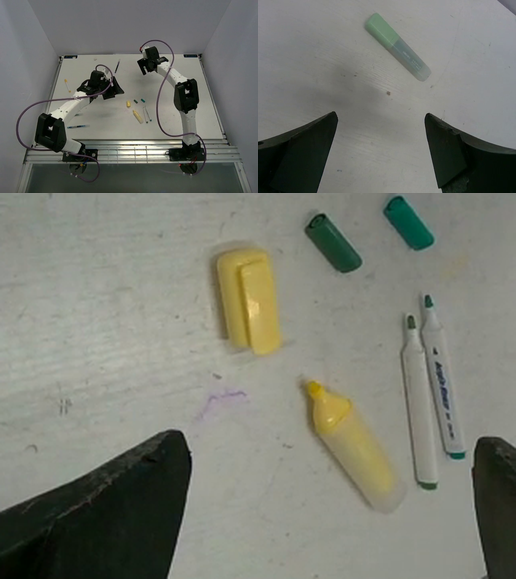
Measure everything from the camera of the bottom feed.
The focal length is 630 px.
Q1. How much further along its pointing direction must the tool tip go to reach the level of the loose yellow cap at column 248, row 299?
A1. approximately 11.2 centimeters

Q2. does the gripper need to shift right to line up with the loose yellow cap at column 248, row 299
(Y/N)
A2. N

